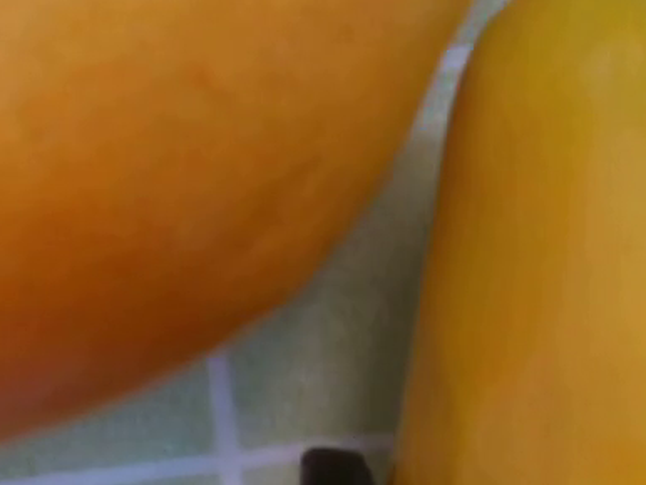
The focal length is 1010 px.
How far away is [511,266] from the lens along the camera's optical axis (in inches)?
3.31

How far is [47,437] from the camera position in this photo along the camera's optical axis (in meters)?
0.129

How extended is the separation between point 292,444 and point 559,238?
0.205 feet

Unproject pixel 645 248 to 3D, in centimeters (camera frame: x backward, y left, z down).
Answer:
(-7.8, -2.4, 0.1)

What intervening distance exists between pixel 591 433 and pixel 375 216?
0.052 m

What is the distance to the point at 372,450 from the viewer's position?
134 millimetres

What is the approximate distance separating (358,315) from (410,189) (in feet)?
0.057

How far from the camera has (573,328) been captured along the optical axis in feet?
0.267

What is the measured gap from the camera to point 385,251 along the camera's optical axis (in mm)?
128

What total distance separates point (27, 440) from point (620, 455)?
0.080 meters

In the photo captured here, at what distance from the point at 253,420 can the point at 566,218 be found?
63 mm

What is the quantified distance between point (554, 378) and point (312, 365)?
0.172 feet

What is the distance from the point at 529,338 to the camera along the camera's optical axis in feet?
0.273

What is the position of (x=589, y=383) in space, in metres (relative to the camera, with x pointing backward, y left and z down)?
(-0.081, -0.021, 0.011)

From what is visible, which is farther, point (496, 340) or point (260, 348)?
point (260, 348)

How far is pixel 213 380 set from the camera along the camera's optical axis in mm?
130

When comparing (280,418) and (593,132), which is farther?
(280,418)

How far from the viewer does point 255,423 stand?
0.433ft

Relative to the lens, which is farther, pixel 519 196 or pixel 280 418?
pixel 280 418

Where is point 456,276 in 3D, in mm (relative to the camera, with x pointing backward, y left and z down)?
(-90, -12, 3)

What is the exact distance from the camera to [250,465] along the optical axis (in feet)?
0.437
